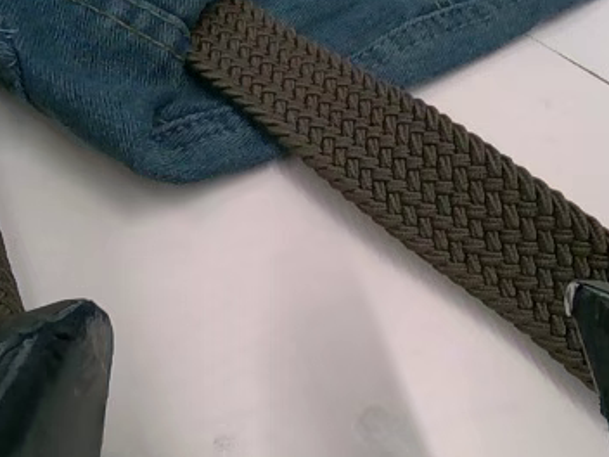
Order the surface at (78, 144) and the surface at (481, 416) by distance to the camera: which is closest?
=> The surface at (481, 416).
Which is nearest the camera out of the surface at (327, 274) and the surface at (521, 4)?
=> The surface at (327, 274).
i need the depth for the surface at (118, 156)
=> Around 6.8 inches.
